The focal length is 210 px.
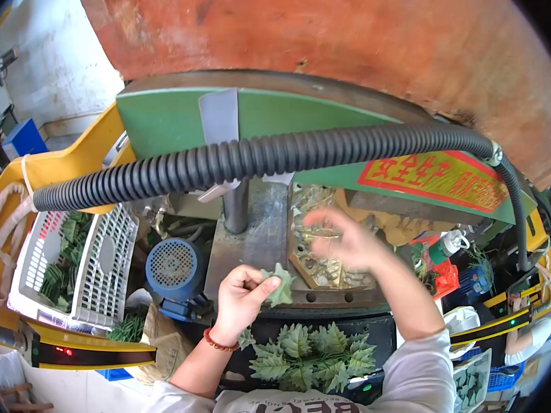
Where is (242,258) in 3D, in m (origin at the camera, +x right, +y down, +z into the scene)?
(-0.067, 0.106, 0.424)

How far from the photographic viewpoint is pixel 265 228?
474 mm

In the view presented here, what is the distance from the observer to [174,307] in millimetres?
595

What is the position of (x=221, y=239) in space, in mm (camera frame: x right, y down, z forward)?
(-115, 70, 442)

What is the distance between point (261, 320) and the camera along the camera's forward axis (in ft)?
1.398

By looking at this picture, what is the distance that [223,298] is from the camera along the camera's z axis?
0.280 meters

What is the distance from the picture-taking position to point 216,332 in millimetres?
264

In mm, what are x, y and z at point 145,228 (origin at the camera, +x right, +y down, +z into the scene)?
(-622, 103, 876)

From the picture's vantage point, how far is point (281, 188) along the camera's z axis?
553 mm

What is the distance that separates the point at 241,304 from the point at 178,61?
287 mm

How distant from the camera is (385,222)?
0.177 meters

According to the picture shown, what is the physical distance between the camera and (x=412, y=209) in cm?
15.8

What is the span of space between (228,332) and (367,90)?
32.1cm

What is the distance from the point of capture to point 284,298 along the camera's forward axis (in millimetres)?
315
